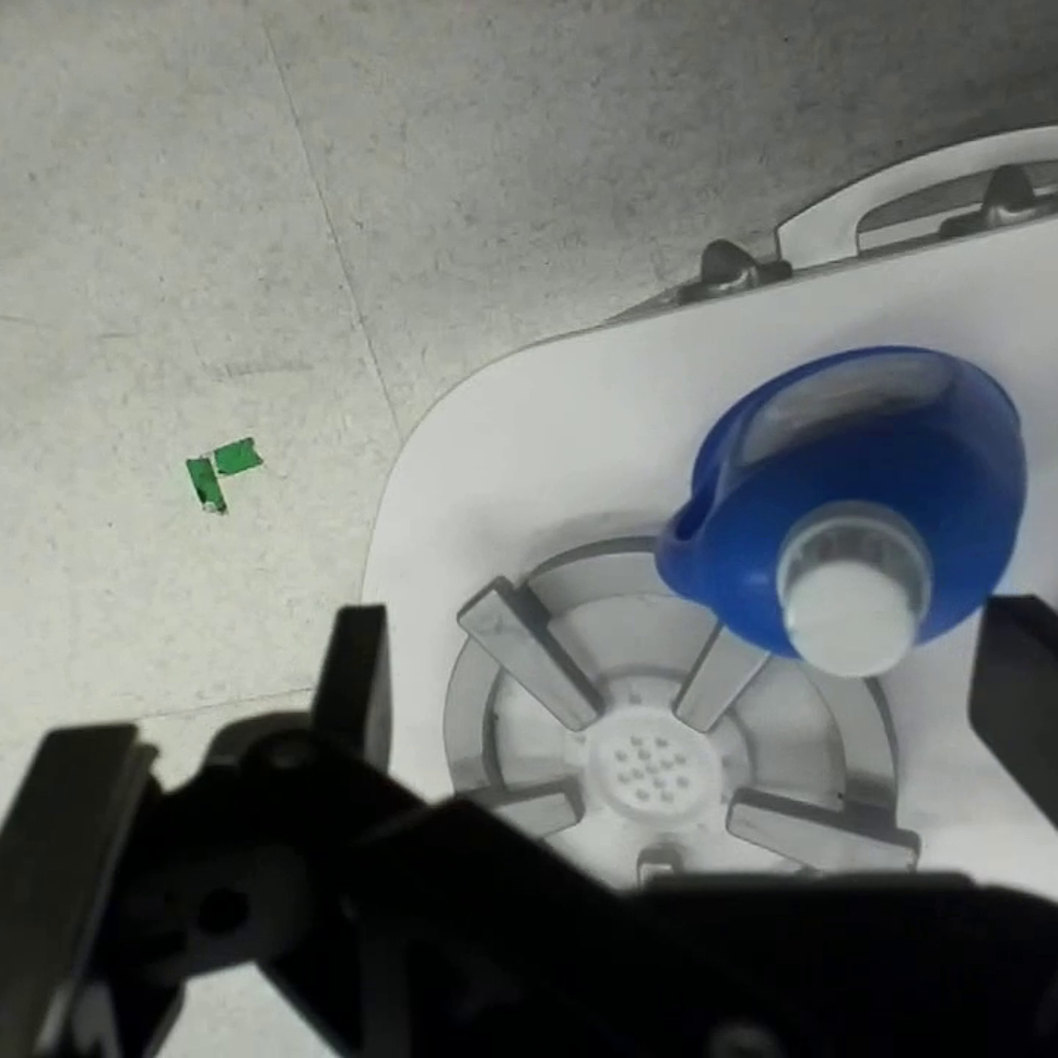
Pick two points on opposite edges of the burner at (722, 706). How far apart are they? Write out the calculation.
Actual size ~ 12.8 cm
Endpoints: (445, 722), (882, 697)
Apparent size = sqrt((882 - 445)**2 + (722 - 697)**2) = 438 px
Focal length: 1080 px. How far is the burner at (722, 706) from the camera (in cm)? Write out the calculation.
Depth = focal length * actual size / apparent size = 1080 * 12.8 / 438 = 31.6 cm
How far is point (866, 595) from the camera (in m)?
0.159
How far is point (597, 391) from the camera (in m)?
0.295
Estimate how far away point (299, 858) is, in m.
0.104
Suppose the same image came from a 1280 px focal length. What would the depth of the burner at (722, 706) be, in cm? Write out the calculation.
Depth = focal length * actual size / apparent size = 1280 * 12.8 / 438 = 37.4 cm
